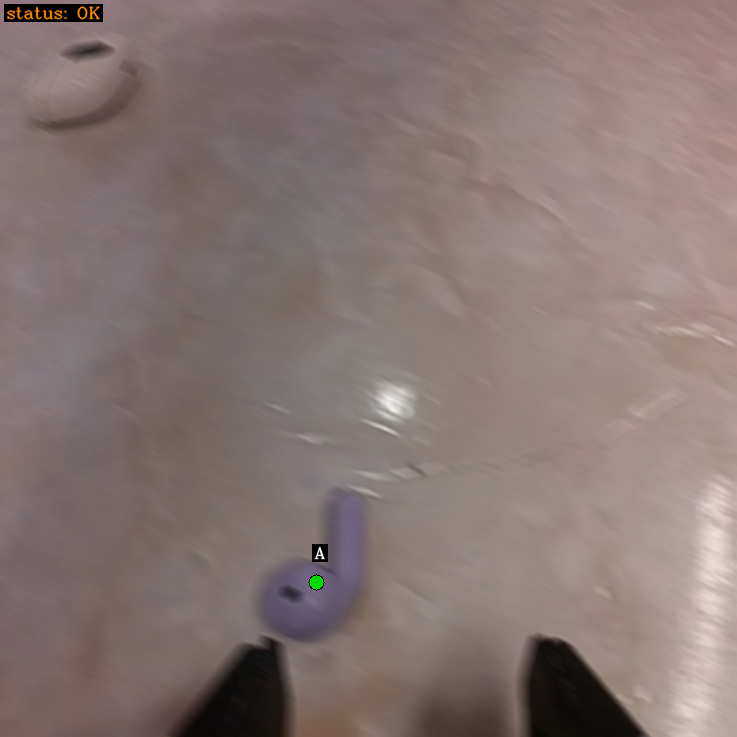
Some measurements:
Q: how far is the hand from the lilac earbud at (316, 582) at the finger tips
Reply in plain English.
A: Distance from the claw tips to the lilac earbud at (316, 582) is estimated at 0.028 m.
